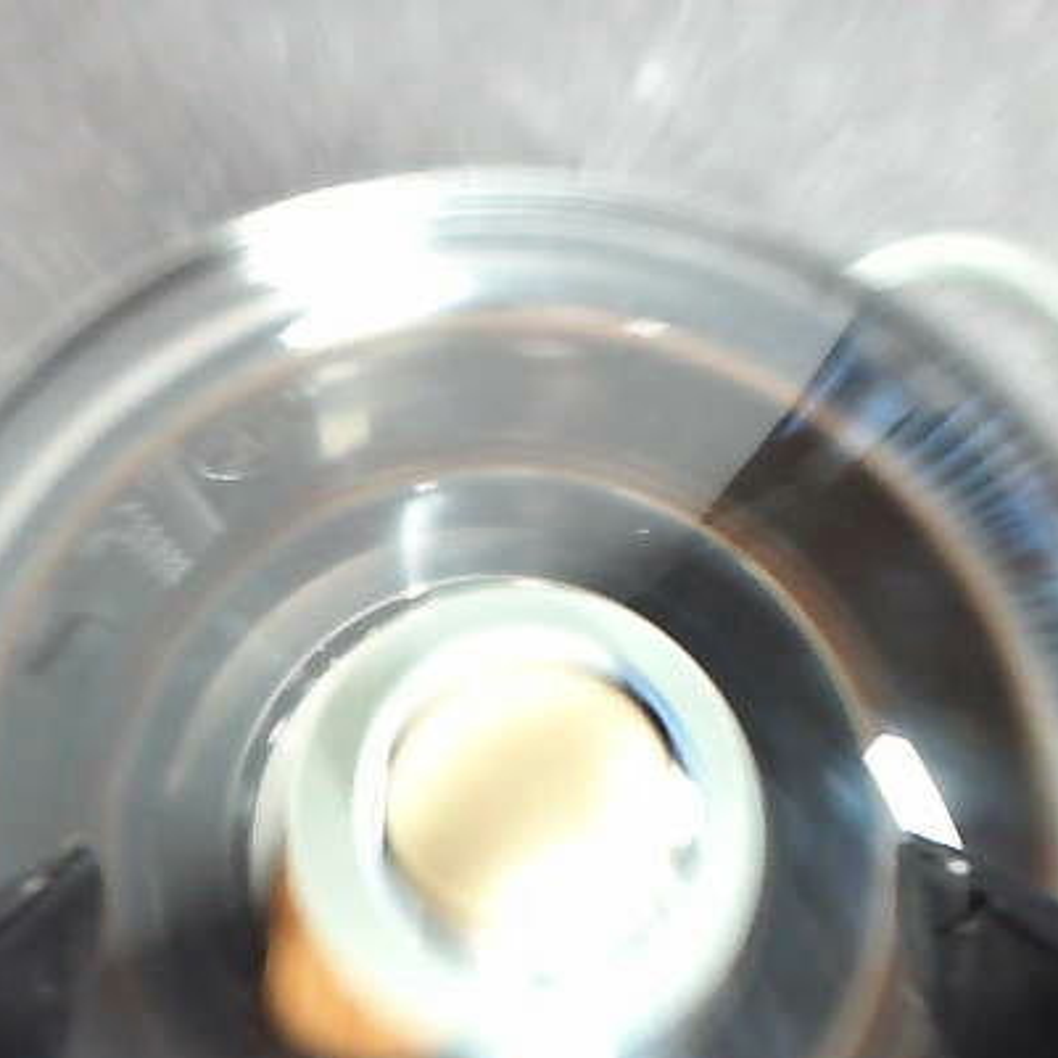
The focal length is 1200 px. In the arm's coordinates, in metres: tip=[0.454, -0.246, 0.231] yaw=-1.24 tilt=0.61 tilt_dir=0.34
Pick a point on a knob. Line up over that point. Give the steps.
Knob: at (523, 819)
Spot straight below the gripper: (501, 886)
Gap right in the image ≈ 0.003 m
Gap up in the image ≈ 0.009 m
Image right, in the arm's axes = (cos(yaw), sin(yaw)) = (cos(-1.24), sin(-1.24)) = (0.325, -0.946)
Image up, in the arm's axes = (-sin(yaw), cos(yaw)) = (0.946, 0.325)
Move = gap right * image right + gap up * image up = 0.003 * (0.325, -0.946) + 0.009 * (0.946, 0.325) = (0.009, 0.000) m
New position = tip + move = (0.454, -0.246) + (0.009, 0.000) = (0.463, -0.246) m
Length of the move = sqrt(0.009^2 + 0.000^2) = 0.009 m
Already lined up (within 0.02 m)? 0.009 < 0.02, so yes
